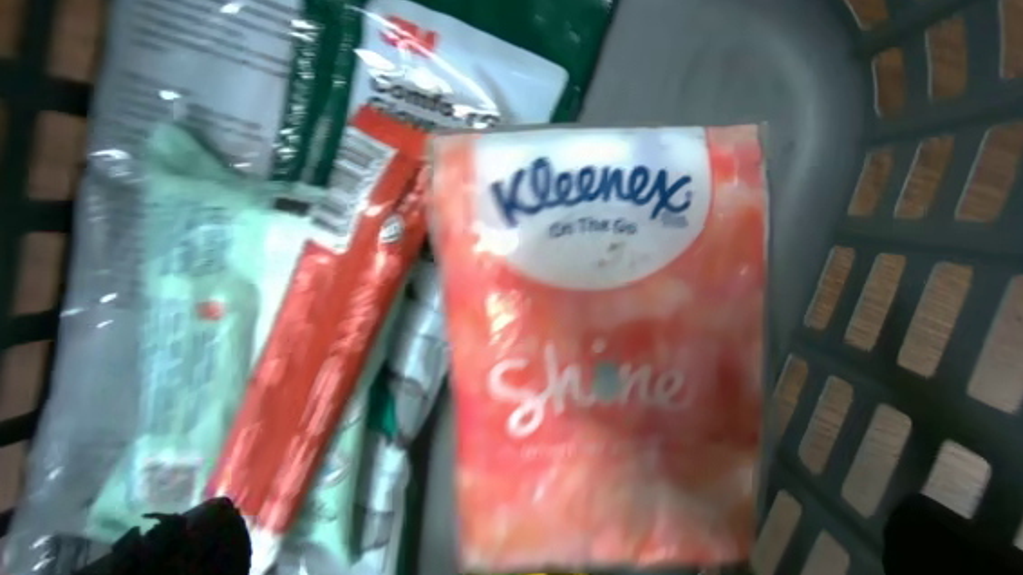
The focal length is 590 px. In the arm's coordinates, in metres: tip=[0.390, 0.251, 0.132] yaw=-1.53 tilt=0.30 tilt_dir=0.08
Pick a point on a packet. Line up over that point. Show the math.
Packet: pixel (600, 223)
Spot straight below the gripper: (583, 374)
Offset right in the picture: about 0.003 m
Offset up in the picture: about 0.049 m
Picture right, in the arm's axes = (cos(yaw), sin(yaw)) = (cos(-1.53), sin(-1.53)) = (0.041, -0.999)
Picture up, in the arm's axes = (-sin(yaw), cos(yaw)) = (0.999, 0.041)
Move = offset right * picture right + offset up * picture up = 0.003 * (0.041, -0.999) + 0.049 * (0.999, 0.041) = (0.049, -0.001) m
Goal = tip + move = (0.390, 0.251) + (0.049, -0.001) = (0.439, 0.250) m
Length of the move = sqrt(0.049^2 + (-0.001)^2) = 0.049 m
Lined up already (within 0.02 m)? 0.049 >= 0.02, so no
